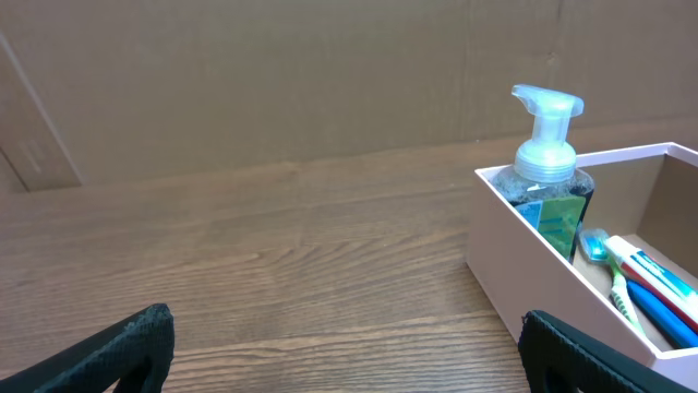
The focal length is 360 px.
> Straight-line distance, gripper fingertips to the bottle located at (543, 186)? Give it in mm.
Roughly 225 mm.
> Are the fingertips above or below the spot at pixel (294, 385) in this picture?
Above.
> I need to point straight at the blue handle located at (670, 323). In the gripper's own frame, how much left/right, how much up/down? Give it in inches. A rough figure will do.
9 in to the right; 5 in down.
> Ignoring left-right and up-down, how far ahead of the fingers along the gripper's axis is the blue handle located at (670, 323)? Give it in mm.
Roughly 120 mm.
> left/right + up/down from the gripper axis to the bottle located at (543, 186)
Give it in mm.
144 mm to the right; 36 mm down.
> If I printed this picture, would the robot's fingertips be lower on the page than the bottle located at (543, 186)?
Yes.
